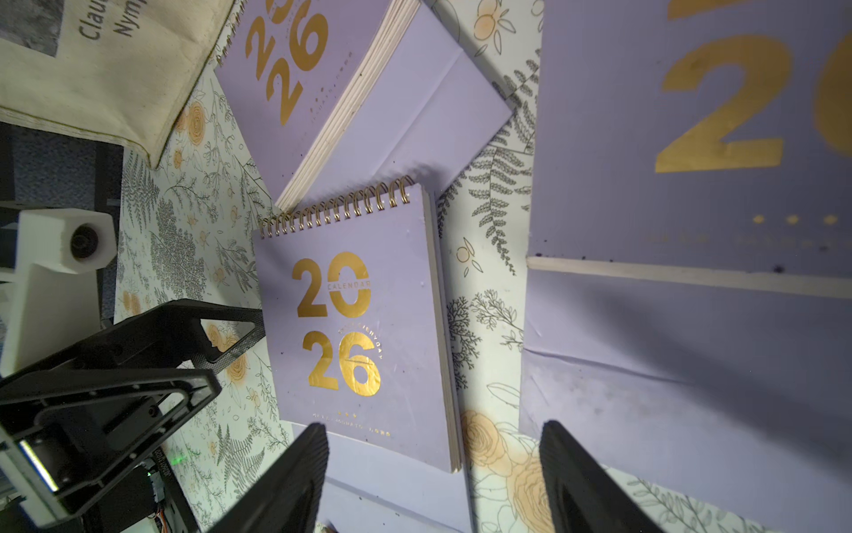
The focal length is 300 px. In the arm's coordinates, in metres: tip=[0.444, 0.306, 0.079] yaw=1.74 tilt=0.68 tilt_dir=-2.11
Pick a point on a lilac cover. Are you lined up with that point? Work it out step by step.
Lilac cover: at (386, 236)
Going straight down, the gripper lands at: (497, 373)
Error right in the picture ~ -0.055 m
Error up in the picture ~ 0.064 m
Picture right, in the arm's axes = (cos(yaw), sin(yaw)) = (cos(1.74), sin(1.74)) = (-0.168, 0.986)
Picture up, in the arm's axes = (-sin(yaw), cos(yaw)) = (-0.986, -0.168)
Move = error right * picture right + error up * picture up = -0.055 * (-0.168, 0.986) + 0.064 * (-0.986, -0.168) = (-0.054, -0.065) m
Target = tip + move = (0.444, 0.306) + (-0.054, -0.065) = (0.390, 0.241) m
Distance to move = sqrt((-0.054)**2 + (-0.065)**2) = 0.085 m
Lined up (within 0.02 m)? 0.085 >= 0.02, so no
